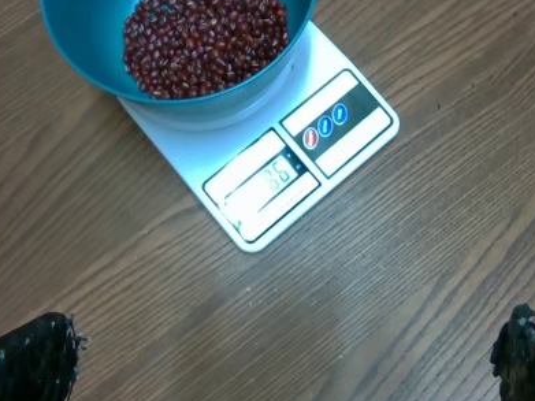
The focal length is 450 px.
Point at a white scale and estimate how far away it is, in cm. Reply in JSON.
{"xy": [260, 158], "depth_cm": 32.5}
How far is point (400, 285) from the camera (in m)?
0.323
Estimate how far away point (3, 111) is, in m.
0.359
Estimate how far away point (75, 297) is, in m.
0.325
